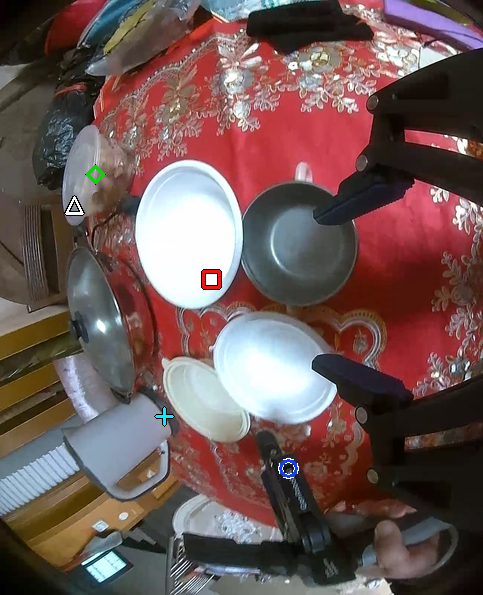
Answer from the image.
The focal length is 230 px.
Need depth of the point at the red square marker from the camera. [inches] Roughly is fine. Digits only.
10

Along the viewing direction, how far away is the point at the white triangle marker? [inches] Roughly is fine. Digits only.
10

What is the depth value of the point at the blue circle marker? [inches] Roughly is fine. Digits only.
5

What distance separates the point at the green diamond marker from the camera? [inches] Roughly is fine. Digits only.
9

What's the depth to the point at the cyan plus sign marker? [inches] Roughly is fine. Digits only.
16

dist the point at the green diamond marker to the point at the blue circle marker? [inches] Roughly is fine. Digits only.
15

